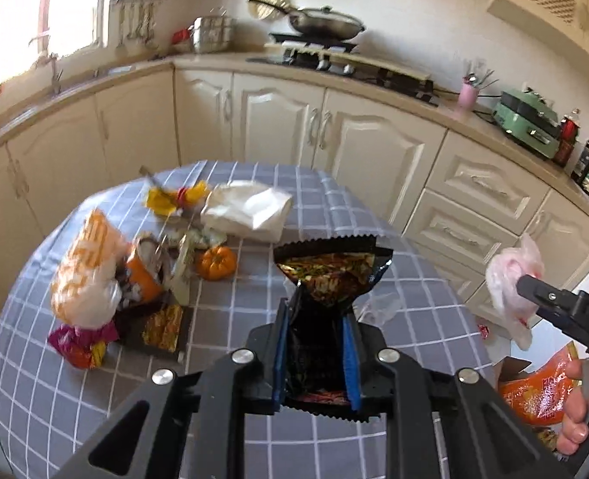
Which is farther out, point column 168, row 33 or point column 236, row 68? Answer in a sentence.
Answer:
Seen from the camera, of point column 168, row 33 and point column 236, row 68 the further one is point column 168, row 33.
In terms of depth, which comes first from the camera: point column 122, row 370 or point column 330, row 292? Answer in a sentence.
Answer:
Between point column 122, row 370 and point column 330, row 292, the one more in the foreground is point column 330, row 292.
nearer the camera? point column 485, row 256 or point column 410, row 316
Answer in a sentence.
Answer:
Checking point column 485, row 256 against point column 410, row 316, the one with less depth is point column 410, row 316.
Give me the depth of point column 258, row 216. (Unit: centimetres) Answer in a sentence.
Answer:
Measured from the camera, point column 258, row 216 is 27.0 centimeters away.
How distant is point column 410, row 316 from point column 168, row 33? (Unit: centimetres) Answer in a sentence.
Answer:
The direct distance between point column 168, row 33 and point column 410, row 316 works out to 203.5 centimeters.
